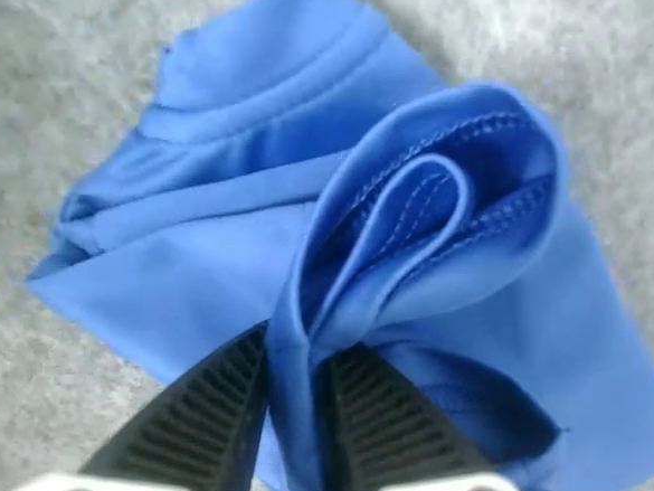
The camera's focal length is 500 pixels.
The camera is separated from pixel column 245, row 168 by 12.9 cm.
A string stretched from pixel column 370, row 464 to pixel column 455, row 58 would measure 10.8 cm.
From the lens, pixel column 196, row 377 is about 10.3 cm away.
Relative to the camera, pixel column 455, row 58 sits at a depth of 13.9 cm.
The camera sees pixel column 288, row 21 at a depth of 12.0 cm.
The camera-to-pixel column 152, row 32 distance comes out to 13.5 cm.
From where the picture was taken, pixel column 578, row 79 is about 14.1 cm away.
